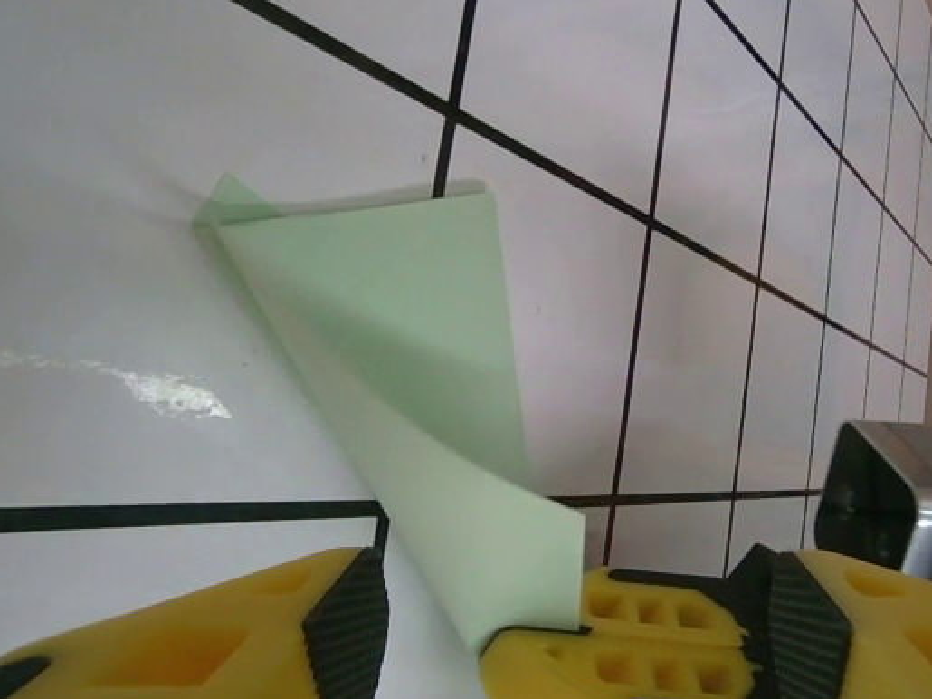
What's the depth to the paper at (380, 299)? Tell me briefly. The paper at (380, 299) sits 16.8cm from the camera.
Does reaching the paper at (380, 299) mean moving the hand left or right? Tell me briefly. To grasp the paper at (380, 299), the jaws have to slide left.
